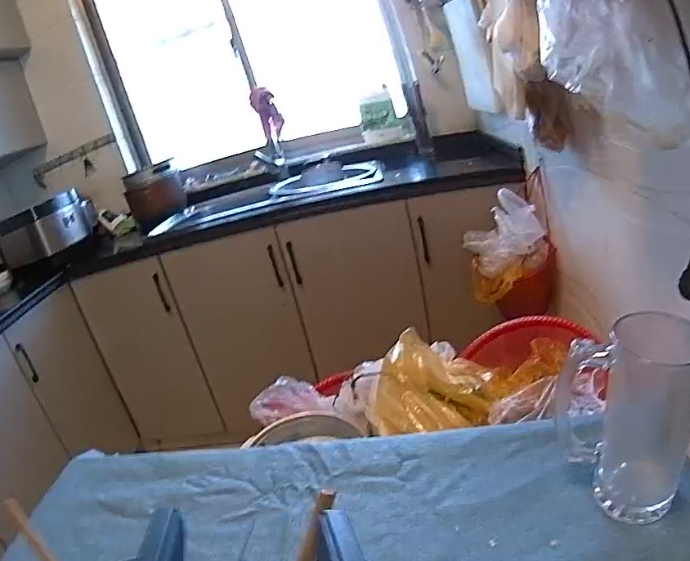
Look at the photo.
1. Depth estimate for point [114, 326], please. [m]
That's 1.521 m.
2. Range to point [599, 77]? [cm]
Somewhere near 47.9 cm.
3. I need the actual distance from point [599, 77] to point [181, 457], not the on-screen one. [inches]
25.3 in or so.
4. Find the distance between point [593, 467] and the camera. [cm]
Around 39.9 cm.
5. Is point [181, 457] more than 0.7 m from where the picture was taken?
no
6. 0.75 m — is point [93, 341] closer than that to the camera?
no
